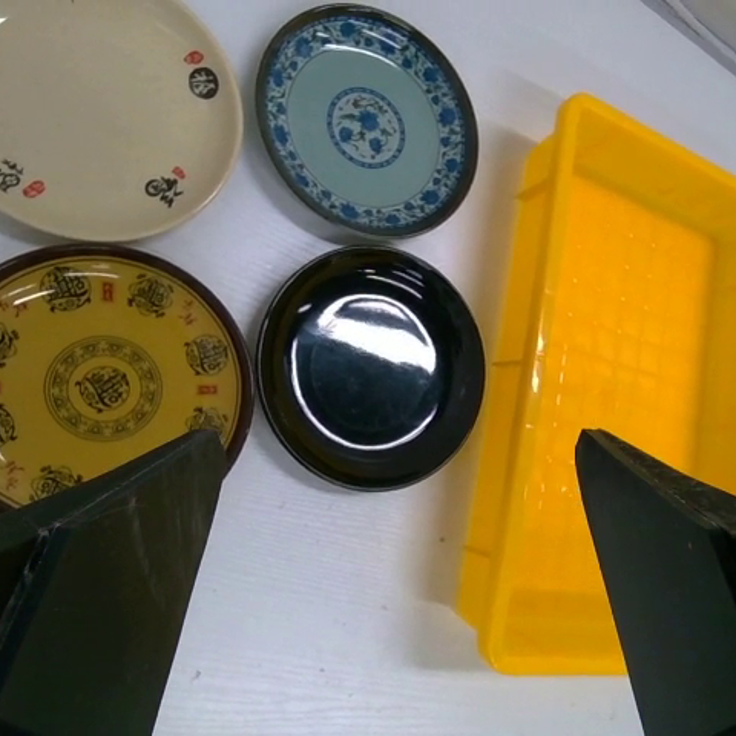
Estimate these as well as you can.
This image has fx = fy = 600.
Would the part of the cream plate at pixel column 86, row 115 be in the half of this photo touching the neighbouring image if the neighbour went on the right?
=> no
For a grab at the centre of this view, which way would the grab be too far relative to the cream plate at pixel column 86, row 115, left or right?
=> right
